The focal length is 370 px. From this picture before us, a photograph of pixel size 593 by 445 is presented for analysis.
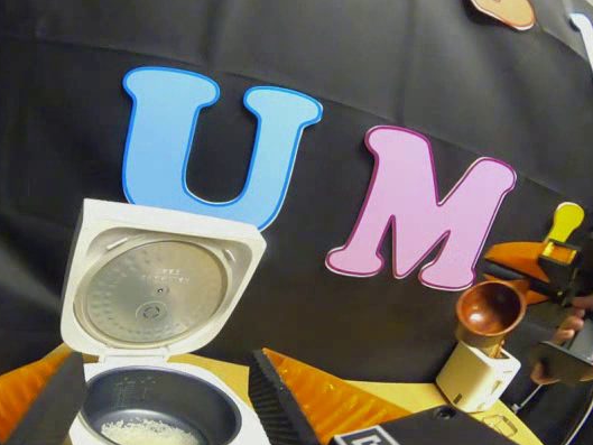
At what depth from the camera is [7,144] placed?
0.49m

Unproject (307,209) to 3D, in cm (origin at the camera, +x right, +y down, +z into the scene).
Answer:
(2.0, -2.6, 62.0)

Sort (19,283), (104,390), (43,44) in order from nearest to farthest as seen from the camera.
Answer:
(104,390) → (43,44) → (19,283)

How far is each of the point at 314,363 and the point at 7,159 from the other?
2.640 ft

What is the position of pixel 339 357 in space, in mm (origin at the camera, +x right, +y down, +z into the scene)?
(115, 332, 750)

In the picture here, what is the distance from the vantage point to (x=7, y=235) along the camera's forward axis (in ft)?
1.81

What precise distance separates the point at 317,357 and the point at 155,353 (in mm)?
397

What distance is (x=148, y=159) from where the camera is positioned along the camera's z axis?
54.5 centimetres

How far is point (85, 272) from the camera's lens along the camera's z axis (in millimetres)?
328

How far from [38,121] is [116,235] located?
39.1cm

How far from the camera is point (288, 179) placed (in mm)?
595

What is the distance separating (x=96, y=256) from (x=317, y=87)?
0.45 metres

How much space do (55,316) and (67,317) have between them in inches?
18.59

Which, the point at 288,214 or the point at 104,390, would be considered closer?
the point at 104,390

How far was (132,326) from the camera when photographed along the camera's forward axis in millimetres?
413

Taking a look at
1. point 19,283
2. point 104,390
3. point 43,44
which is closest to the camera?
point 104,390

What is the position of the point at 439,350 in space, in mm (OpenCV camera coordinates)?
(377, 345, 787)

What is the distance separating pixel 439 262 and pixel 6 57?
97.3 cm

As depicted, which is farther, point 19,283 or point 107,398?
point 19,283

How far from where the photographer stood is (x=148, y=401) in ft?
1.45

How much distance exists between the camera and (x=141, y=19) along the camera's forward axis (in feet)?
1.60

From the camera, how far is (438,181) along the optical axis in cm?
63.8
